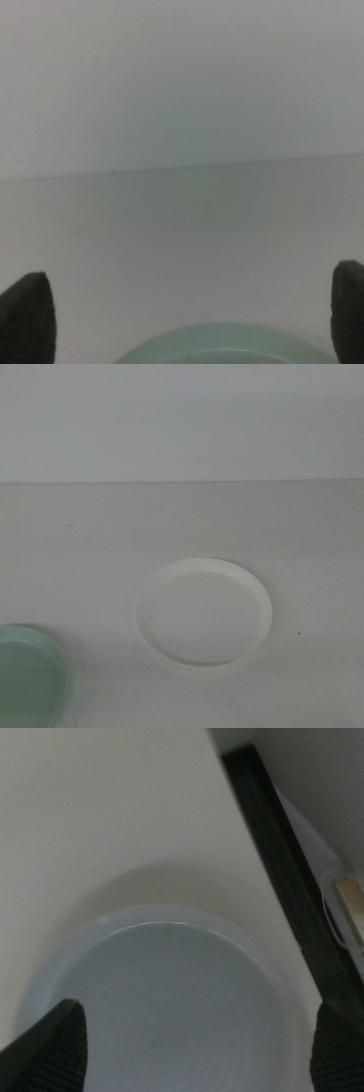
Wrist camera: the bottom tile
Prompt: Measure how far the grey-blue bowl at x=166, y=992 is from the gripper's fingertips. No need to be exact.
Response: 177 mm.

